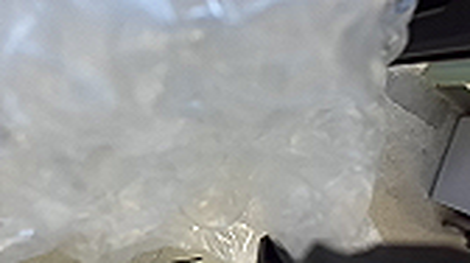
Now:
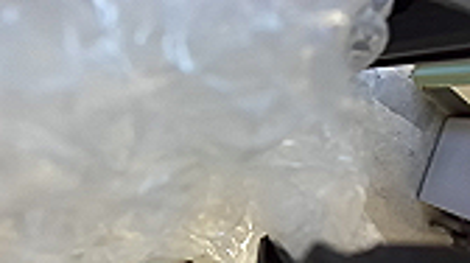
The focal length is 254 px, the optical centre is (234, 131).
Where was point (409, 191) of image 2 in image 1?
[422, 191]
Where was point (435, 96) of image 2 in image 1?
[448, 93]
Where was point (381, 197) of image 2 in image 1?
[393, 196]
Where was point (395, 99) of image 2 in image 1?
[407, 96]
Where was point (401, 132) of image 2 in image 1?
[414, 130]
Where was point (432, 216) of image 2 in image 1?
[444, 216]
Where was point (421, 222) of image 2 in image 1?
[433, 222]
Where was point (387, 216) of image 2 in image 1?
[399, 215]
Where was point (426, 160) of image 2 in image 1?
[440, 158]
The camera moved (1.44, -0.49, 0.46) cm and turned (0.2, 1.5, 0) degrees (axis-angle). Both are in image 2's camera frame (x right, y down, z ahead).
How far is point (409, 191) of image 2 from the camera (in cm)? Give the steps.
Match in image 1: (422, 191)
Lens distortion: small
Corrected for the turn = (422, 191) rotated by (-0.2, -1.5, 0) degrees = (412, 191)
Shift in x = 412 - 409 = 3 px, too small to triangulate
Depth by eye ≈ 111.0 cm
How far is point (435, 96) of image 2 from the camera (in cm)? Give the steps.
Match in image 1: (448, 93)
Lens distortion: small
Corrected for the turn = (448, 93) rotated by (-0.2, -1.5, 0) degrees = (437, 95)
Shift in x = 437 - 435 = 2 px, too small to triangulate
Depth by eye ≈ 109.0 cm
